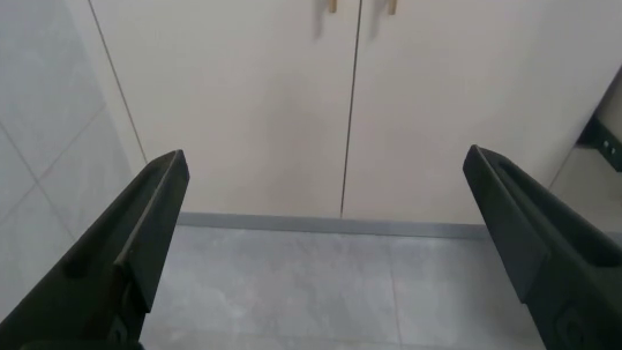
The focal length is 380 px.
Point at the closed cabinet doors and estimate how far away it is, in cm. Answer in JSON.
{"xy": [349, 81], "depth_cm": 63.3}
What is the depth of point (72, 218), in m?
0.617
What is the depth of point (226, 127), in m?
0.716
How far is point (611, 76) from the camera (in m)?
0.590
